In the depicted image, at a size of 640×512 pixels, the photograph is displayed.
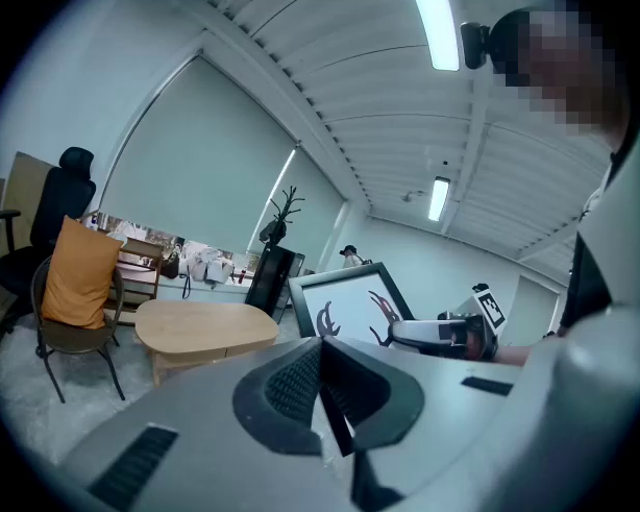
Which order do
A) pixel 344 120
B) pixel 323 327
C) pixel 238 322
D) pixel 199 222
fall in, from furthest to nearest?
pixel 344 120
pixel 199 222
pixel 238 322
pixel 323 327

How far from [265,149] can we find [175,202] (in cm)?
122.2

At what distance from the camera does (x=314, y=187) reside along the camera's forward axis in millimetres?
2583

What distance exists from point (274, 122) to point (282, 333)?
9.173 ft

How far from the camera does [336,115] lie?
1.640 meters

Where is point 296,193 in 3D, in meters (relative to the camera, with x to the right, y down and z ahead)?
(-0.364, -0.976, 2.337)

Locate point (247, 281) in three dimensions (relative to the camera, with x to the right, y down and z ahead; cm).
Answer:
(-103.3, 35.9, 211.2)

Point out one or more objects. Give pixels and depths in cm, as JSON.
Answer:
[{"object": "table", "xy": [201, 325], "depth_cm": 77.7}]

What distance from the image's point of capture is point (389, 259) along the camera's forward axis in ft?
11.728

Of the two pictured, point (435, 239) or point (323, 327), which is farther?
point (435, 239)

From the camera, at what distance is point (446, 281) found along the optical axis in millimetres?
2896

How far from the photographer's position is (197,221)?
1.401 meters

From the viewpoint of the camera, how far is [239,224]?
1798mm

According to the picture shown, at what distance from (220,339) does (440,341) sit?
1.027 metres

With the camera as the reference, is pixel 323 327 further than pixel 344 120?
No

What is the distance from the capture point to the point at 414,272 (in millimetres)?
3253

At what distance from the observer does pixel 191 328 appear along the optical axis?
27.59 inches

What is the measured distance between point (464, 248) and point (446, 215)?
1.148m
